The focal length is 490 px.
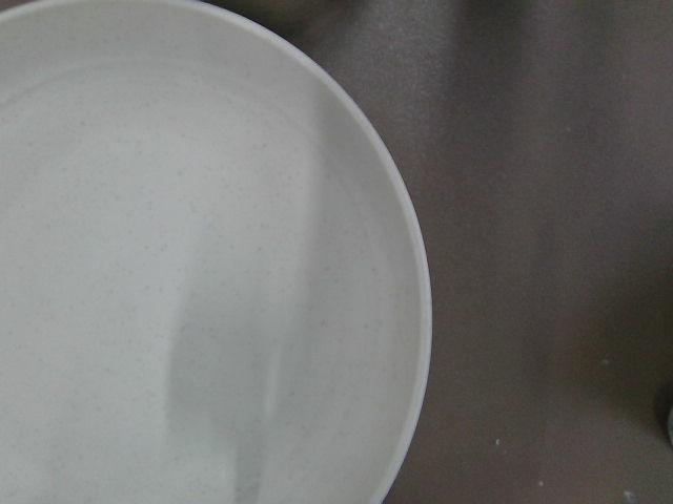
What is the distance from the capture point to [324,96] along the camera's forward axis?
0.485 ft

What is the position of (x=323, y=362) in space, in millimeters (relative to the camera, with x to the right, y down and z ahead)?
(-5, 38, 164)

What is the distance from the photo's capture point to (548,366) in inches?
6.31

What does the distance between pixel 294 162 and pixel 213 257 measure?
44 millimetres

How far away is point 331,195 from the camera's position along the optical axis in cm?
16.6

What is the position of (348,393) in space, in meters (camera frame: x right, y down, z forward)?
(0.004, 0.047, 0.159)

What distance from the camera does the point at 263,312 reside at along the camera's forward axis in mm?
167

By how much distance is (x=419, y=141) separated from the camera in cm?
16.8

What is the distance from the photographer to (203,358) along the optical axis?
167 millimetres

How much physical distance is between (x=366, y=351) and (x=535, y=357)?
5.6 centimetres

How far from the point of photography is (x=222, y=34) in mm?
152

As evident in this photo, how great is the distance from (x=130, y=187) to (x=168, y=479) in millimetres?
102

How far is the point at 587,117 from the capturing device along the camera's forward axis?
16.3 centimetres

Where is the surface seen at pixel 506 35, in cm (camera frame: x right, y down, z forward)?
(5.8, -7.4, 16.7)

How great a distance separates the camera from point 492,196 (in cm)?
16.5

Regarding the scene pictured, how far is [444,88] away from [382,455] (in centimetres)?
12.1

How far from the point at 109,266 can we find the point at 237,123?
68 mm
